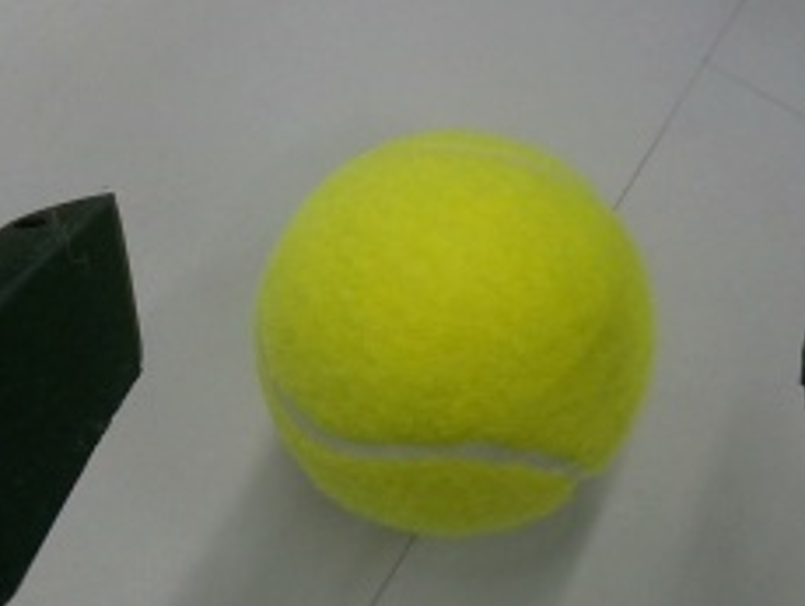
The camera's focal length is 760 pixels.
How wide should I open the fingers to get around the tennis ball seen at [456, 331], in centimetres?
Close to 5.9 cm.
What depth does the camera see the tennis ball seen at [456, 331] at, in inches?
The tennis ball seen at [456, 331] sits about 3.9 in away.
